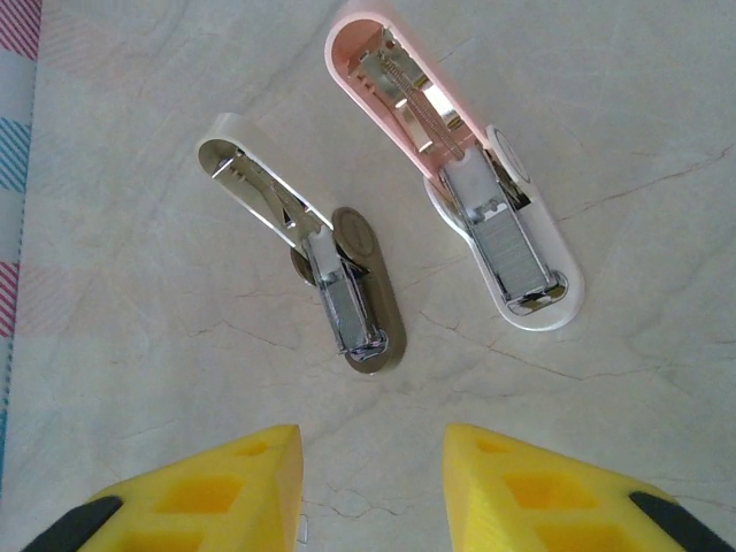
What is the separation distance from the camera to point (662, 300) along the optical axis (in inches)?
5.03

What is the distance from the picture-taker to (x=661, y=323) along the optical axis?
12.7 centimetres

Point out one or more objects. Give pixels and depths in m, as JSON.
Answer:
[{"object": "stapler", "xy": [465, 184], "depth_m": 0.147}]

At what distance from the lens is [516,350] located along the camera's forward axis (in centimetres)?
15.2

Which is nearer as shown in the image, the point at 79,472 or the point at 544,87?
the point at 544,87

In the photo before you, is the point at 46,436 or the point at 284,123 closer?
the point at 284,123

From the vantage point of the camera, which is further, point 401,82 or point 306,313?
point 306,313

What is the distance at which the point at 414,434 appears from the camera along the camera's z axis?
172mm

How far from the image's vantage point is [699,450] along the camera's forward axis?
11.9 cm

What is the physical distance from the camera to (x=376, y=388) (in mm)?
185

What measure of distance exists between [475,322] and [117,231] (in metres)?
0.299

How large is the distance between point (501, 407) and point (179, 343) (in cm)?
20.3

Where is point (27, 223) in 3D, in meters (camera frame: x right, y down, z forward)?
(-0.364, -0.058, 0.485)

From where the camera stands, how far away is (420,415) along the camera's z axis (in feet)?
0.563

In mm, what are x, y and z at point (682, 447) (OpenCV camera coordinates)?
(87, 46, 122)

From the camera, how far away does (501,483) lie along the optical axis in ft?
0.218

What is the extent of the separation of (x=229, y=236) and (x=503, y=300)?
16.7cm

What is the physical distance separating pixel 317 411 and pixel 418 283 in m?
0.076
